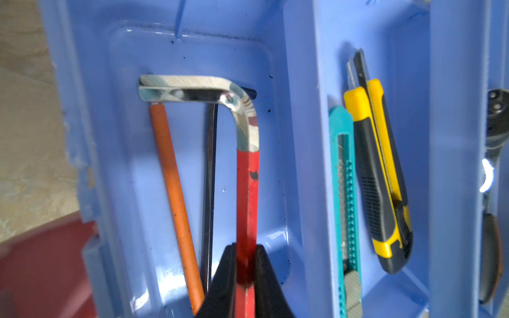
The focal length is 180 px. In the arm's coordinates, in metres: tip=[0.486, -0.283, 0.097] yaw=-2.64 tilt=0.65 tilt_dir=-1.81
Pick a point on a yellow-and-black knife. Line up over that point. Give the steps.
Yellow-and-black knife: pixel (379, 167)
Where the gripper would land: (243, 256)
Offset right in the image ~ 0.098 m
Offset up in the image ~ 0.041 m
Image right, in the arm's axes = (cos(yaw), sin(yaw)) = (cos(-2.64), sin(-2.64)) = (-0.877, -0.481)
Image up, in the arm's axes = (-sin(yaw), cos(yaw)) = (0.481, -0.877)
Move = offset right * image right + offset up * image up = 0.098 * (-0.877, -0.481) + 0.041 * (0.481, -0.877) = (-0.066, -0.083) m
Target = tip + move = (0.486, -0.283) + (-0.066, -0.083) = (0.420, -0.366) m
Distance to move = sqrt((-0.066)**2 + (-0.083)**2) = 0.106 m
Lined up already (within 0.02 m)? 0.106 >= 0.02, so no
